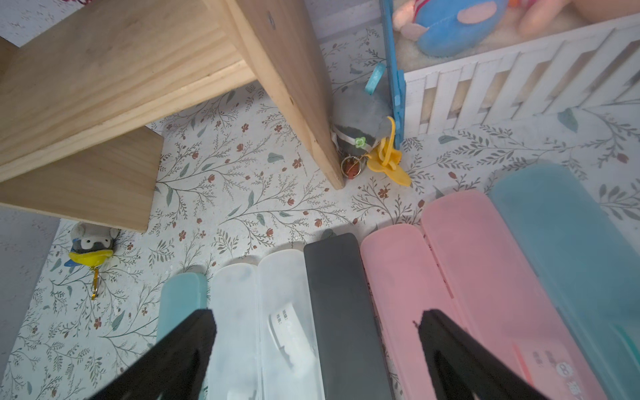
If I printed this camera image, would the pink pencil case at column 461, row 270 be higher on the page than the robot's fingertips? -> Yes.
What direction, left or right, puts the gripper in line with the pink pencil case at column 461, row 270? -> Confirmed: right.
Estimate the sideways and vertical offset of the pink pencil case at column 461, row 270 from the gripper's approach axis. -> You'd move 15.5 cm right and 8.8 cm down.
